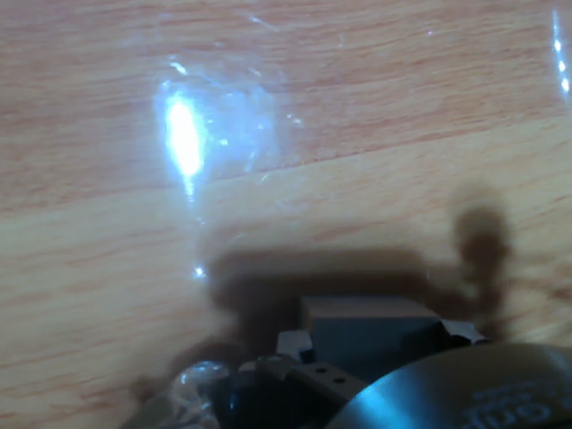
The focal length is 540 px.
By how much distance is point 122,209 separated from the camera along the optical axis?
23.4cm

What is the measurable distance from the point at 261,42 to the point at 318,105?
37 mm

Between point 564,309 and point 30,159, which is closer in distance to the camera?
point 30,159

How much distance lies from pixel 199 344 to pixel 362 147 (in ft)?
0.377

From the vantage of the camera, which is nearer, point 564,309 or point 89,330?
point 89,330

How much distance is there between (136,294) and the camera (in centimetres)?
23.6

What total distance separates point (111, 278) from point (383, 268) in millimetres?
121

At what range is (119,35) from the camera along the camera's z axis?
23.2 centimetres

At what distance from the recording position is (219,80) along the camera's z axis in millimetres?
237

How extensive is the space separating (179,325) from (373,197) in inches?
4.11

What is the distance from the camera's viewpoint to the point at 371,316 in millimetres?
180

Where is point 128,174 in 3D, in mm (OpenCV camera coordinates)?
(-69, -17, 234)

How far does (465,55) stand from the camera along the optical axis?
9.76 inches

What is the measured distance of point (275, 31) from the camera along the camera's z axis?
0.239 metres

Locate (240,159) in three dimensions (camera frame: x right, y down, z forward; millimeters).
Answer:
(-20, -25, 239)

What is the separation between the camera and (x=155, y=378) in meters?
0.238

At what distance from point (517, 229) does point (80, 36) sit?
0.700 feet

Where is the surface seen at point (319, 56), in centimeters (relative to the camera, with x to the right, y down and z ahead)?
(1.5, -7.0, 24.1)

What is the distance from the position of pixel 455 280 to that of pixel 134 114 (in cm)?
16.3

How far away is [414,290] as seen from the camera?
0.249 metres
